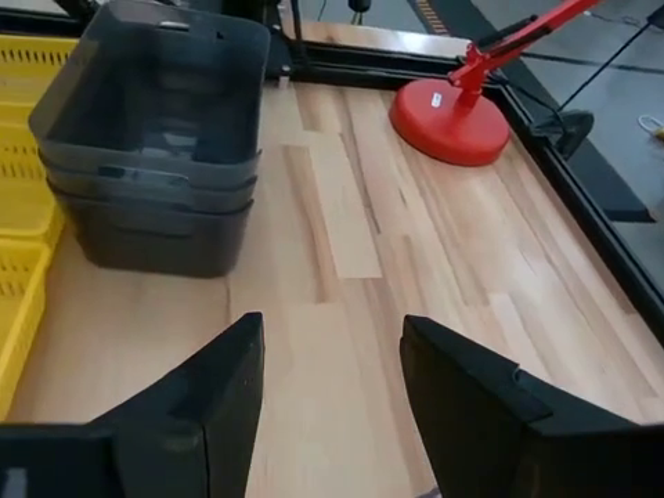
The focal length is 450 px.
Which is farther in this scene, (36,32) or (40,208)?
(36,32)

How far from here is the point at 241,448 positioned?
0.076 meters

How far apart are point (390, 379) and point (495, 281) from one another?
15.8cm

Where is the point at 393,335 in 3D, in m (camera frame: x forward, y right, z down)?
(0.365, 0.049, 0.069)

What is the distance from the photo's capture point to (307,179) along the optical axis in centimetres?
46.2

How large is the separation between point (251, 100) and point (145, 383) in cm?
27.1

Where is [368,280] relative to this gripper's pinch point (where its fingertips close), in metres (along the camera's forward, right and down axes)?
(0.286, 0.030, 0.008)

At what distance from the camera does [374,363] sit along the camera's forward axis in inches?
13.57

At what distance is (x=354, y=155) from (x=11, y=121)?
0.331 metres

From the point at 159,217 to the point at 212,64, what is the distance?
18.9 cm

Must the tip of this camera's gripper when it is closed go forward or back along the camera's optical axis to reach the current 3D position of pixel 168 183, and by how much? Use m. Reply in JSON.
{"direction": "forward", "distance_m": 0.159}

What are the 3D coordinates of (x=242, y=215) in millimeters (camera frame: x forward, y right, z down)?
(301, -61, -23)

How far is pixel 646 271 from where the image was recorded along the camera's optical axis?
1.520 feet

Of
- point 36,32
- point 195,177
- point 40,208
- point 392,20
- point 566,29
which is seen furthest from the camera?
point 566,29

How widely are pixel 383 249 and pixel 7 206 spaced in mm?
328

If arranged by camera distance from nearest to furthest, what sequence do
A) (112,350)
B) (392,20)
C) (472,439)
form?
(472,439) → (112,350) → (392,20)

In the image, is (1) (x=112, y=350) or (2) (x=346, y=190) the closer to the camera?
(1) (x=112, y=350)

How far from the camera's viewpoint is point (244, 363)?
7.6 centimetres

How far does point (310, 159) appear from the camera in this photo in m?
0.482

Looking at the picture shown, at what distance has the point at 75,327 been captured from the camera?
11.96 inches

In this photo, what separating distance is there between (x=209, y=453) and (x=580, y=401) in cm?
5.3

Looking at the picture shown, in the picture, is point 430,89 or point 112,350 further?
point 430,89

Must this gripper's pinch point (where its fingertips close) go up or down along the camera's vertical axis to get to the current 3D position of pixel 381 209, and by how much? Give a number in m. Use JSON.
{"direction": "up", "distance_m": 0.059}

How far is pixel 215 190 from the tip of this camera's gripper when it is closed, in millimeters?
190

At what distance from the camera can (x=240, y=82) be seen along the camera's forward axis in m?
0.419

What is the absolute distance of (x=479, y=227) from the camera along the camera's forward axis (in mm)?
476

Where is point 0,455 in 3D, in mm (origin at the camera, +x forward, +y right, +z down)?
(32, -25, 16)
